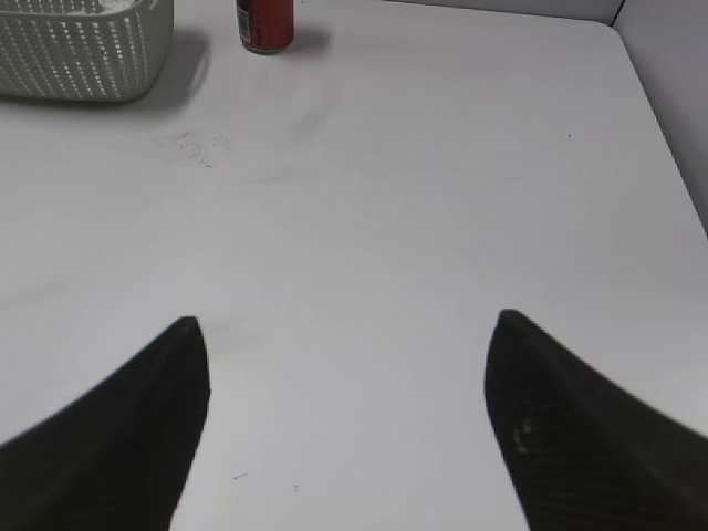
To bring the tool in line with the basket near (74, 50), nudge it left.
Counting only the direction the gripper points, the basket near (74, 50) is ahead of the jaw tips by 13.8 inches.
